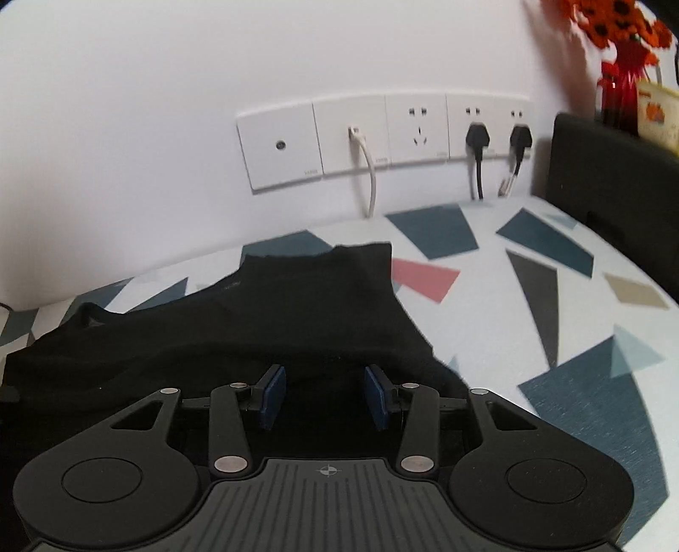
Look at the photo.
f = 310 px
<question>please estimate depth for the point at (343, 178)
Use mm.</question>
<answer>From the viewpoint of this photo, the point at (343, 178) is 358 millimetres away.</answer>
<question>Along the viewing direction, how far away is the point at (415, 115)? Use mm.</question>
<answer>In camera coordinates, the point at (415, 115) has a depth of 320 millimetres.</answer>
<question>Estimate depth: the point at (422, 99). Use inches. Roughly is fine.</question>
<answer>The point at (422, 99) is at a depth of 12 inches.</answer>
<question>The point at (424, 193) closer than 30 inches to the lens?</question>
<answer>yep</answer>
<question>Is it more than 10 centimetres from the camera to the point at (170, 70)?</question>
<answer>yep</answer>
